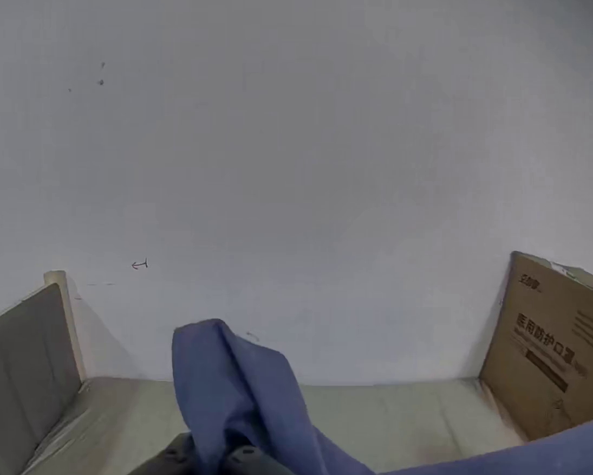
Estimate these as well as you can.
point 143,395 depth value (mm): 750
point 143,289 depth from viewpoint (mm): 800
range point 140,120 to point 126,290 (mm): 491
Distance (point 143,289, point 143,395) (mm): 328
